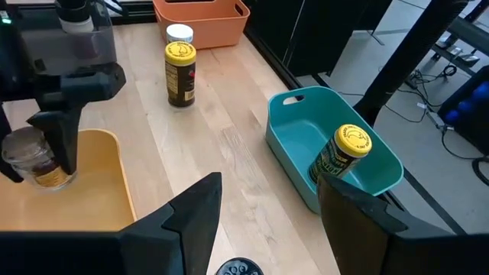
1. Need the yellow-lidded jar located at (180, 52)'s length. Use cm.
~11.1 centimetres
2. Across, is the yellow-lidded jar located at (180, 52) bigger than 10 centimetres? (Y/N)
N
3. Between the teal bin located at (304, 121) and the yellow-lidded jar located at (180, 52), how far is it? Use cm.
~25.4 centimetres
